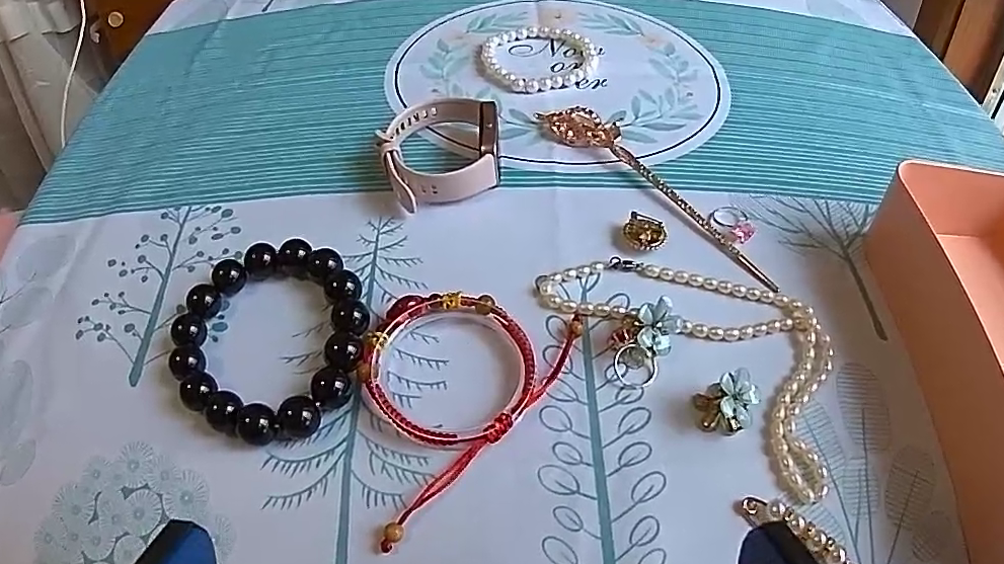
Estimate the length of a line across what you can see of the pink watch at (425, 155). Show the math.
Real span ≈ 5.3 cm
Edge pixels: (383, 166), (497, 138)
Span in the image = √((497 − 383)² + (166 − 138)²) = 117 px
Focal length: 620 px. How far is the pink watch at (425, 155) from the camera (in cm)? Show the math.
Depth = focal length × real span / span in the image = 620 × 5.3 / 117 = 28.1 cm
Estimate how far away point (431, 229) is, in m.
0.269
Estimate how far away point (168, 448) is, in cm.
21.6
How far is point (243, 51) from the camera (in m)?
0.386
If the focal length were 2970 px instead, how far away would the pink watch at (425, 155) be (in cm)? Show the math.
Depth = focal length × real span / span in the image = 2970 × 5.3 / 117 = 134.5 cm
